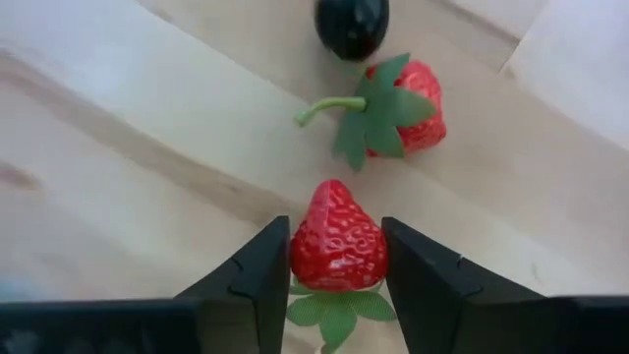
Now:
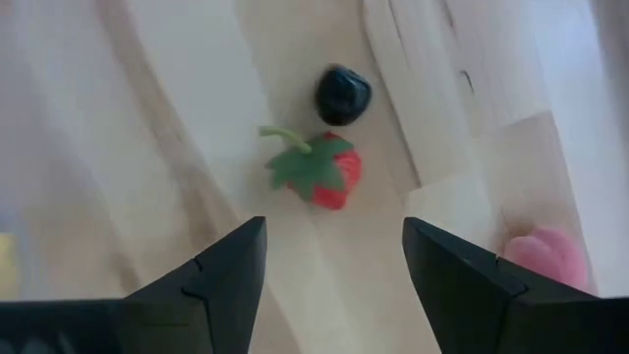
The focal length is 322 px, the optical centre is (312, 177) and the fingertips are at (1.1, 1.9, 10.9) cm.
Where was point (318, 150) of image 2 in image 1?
[373, 93]
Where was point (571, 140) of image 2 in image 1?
out of view
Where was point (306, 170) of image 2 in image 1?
[375, 124]
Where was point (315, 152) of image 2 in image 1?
[372, 98]
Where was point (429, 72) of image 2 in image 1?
out of view
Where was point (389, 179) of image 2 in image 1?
[474, 62]
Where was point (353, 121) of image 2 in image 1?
[385, 32]
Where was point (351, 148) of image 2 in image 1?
[407, 59]
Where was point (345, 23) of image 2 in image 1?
out of view
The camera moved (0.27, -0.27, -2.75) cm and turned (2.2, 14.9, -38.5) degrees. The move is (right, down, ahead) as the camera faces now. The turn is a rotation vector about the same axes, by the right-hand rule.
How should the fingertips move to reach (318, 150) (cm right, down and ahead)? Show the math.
In image 1: (373, 93)
Lens distortion: small
Corrected for the turn = (373, 93) rotated by (-2.2, -14.9, 38.5) degrees = (328, 135)
Parallax in y = 135 - 150 = -15 px
Pixels from centre = 135 - 177 = -42 px
Depth = (focal length * move down - pixels from centre * move ahead) / parallax = (322 * (-0.27) - (-42) * (-2.75)) / (-15) = (-86.94 - 115.5) / (-15) = -202.44 / (-15) = 13.5 cm
Right of the camera = (x - centre x) * depth / focal length = (318 - 312) * 13.5 / 322 = 0.3 cm
Down from the camera = (y - centre y) * depth / focal length = (150 - 177) * 13.5 / 322 = -1.1 cm
From the fingertips = (right, down, depth) - fingertips = (0.3, -1.1, 13.5) - (1.1, 1.9, 10.9) = (-0.8, -3.0, 2.6) cm
Between the fingers? no
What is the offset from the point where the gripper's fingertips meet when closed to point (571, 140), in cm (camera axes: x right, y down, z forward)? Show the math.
In image 1: out of view, so can't triangulate
Depth by eye ~ 16.3 cm
Right of the camera ~ 13.3 cm
Down from the camera ~ -1.9 cm
From the fingertips = (right, down, depth) - fingertips = (13.3, -1.9, 16.3) - (1.1, 1.9, 10.9) = (12.2, -3.8, 5.4) cm
Between the fingers? no
